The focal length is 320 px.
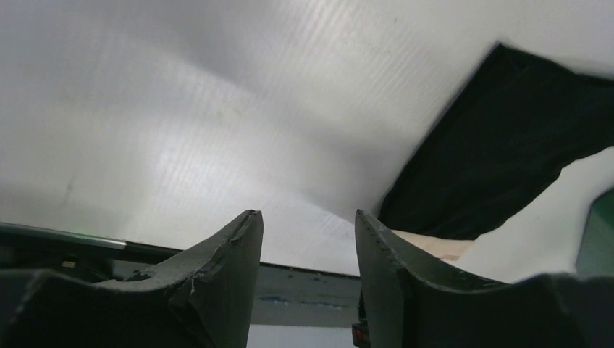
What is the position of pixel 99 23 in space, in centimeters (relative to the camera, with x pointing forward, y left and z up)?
(15.2, 10.2, 7.5)

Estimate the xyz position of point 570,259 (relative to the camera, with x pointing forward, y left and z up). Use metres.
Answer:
(0.532, -0.450, -0.140)

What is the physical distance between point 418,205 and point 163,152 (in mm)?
227

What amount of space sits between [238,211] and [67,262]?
0.442ft

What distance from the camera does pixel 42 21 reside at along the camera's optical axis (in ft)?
0.480

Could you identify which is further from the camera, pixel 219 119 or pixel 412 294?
pixel 219 119

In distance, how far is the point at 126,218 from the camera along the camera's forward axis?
23.8 centimetres

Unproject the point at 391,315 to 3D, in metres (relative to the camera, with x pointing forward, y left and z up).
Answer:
(0.080, -0.021, -0.035)

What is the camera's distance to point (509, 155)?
0.281 m

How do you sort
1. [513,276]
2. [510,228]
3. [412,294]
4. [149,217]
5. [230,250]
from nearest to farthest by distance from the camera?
[412,294] → [230,250] → [149,217] → [510,228] → [513,276]

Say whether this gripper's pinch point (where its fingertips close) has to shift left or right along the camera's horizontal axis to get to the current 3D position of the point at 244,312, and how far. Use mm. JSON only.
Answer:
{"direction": "left", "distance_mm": 21}

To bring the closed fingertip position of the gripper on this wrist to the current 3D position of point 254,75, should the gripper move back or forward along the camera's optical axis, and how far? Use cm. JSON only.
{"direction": "forward", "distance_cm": 3.6}

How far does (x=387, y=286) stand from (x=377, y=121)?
164mm

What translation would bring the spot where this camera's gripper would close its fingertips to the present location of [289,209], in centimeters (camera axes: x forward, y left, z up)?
(12.5, 1.6, -0.8)

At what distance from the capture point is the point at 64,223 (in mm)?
227

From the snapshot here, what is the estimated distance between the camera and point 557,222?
421 mm

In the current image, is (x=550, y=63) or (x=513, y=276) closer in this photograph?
(x=550, y=63)

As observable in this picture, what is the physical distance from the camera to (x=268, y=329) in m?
0.436

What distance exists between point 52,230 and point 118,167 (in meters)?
0.081

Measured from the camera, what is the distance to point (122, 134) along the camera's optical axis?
0.625 ft

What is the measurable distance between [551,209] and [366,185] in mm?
282

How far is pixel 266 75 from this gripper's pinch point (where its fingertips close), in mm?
91

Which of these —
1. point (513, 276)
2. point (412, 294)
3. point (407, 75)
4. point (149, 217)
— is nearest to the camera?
point (412, 294)

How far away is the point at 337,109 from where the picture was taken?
0.702 ft

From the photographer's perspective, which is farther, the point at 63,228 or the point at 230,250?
the point at 63,228

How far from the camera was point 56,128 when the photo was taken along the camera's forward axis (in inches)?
7.09
